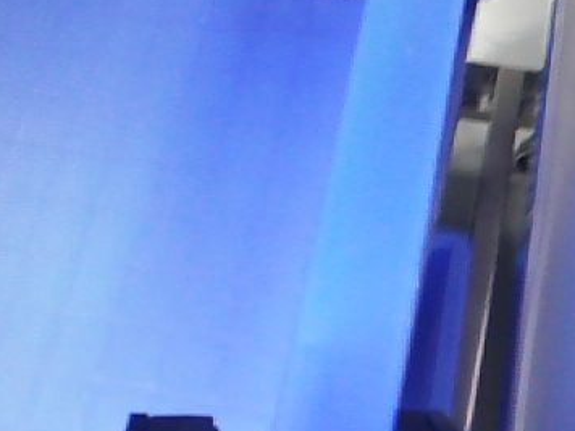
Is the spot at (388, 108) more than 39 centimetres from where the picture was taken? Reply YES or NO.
NO
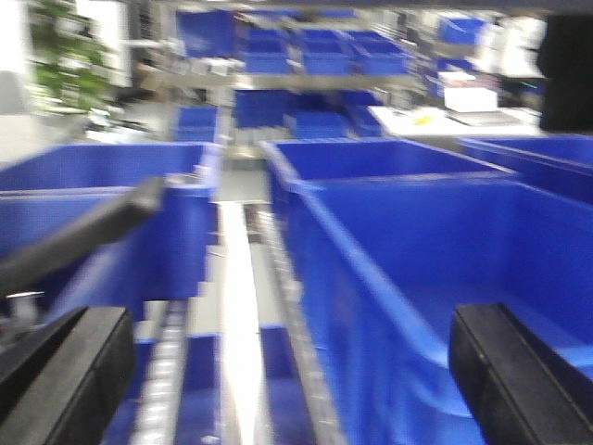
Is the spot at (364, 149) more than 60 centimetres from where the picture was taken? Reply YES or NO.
YES
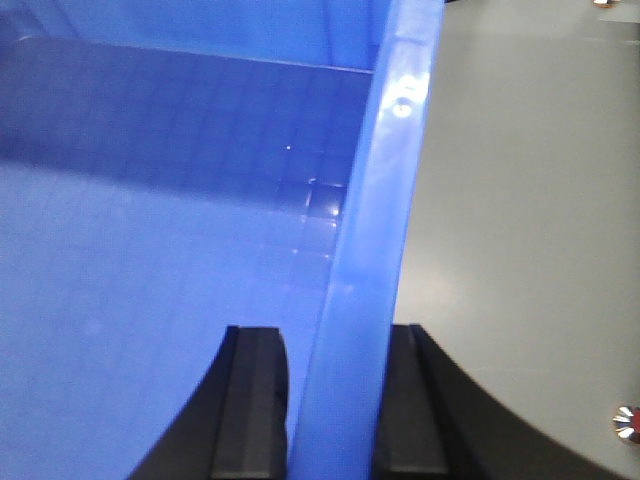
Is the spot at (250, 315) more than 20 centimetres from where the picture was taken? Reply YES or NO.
YES
